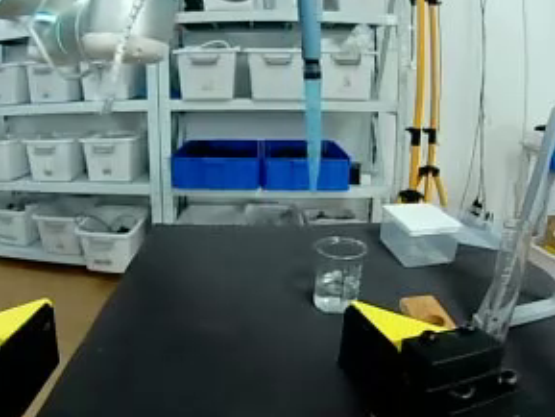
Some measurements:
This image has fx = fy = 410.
> Tell me the distance between point [16, 252] and point [104, 166]. Report lengths in metres.
0.81
> Is point [363, 62] or is point [446, 72] the farther one from the camera?
point [446, 72]
> Camera-to-point [16, 252] range? Report lengths in metres.
1.99
> For the log: distance between point [166, 210] and point [446, 72]? Report lengths in metres.
1.93
> How far away from the viewer does point [369, 170] sit? Report lengths in metres.
2.39
> Would point [104, 166] be more than 3 m from the camera in this shot? (yes/no)
No
> What's the spatial distance between point [22, 158] and point [363, 62]? Report lengths in metres.
1.87
> Has point [22, 158] got more than 4.2 m of space between it and the camera? (yes/no)
No
